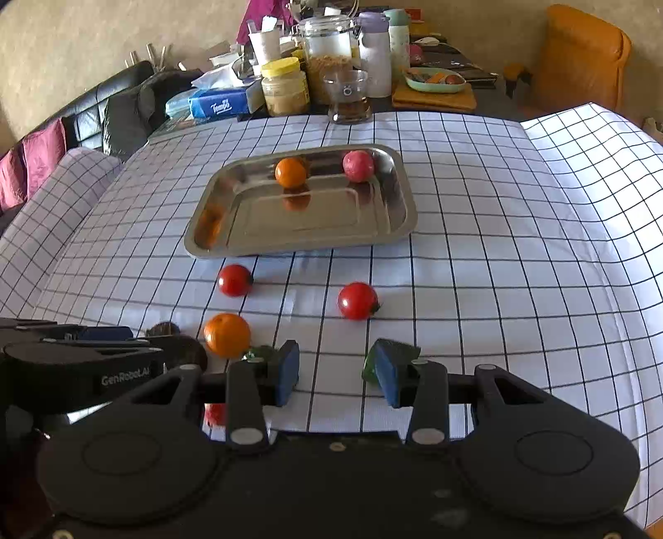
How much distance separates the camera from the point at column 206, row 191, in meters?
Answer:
0.373 m
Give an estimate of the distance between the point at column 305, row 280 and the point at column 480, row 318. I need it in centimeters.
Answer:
17.4 cm
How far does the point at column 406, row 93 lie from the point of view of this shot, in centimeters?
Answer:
55.1 cm
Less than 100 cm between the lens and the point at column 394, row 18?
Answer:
yes
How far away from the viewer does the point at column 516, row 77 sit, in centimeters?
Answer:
97.0 cm
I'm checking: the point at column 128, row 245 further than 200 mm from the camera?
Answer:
yes
